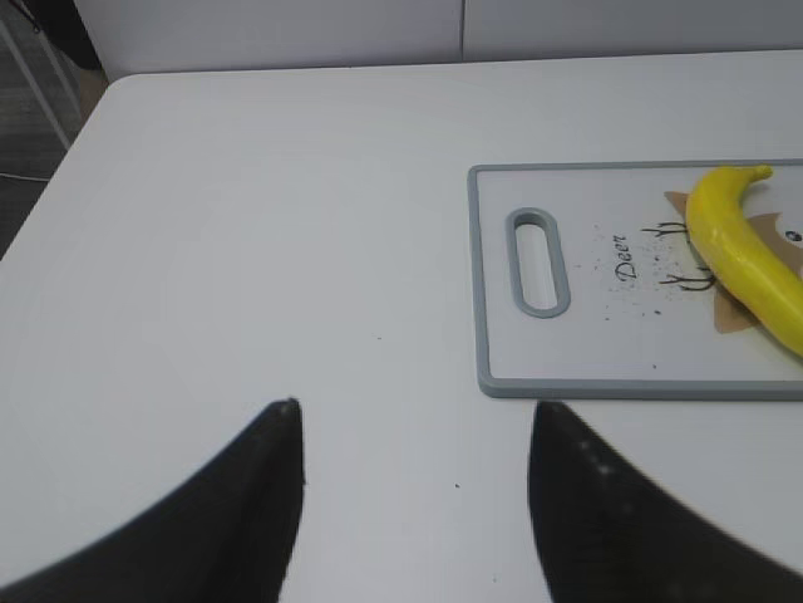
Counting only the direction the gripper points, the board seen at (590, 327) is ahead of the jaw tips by 11 inches.
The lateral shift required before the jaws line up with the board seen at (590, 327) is 5 inches to the right.
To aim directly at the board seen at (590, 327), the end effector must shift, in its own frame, down.
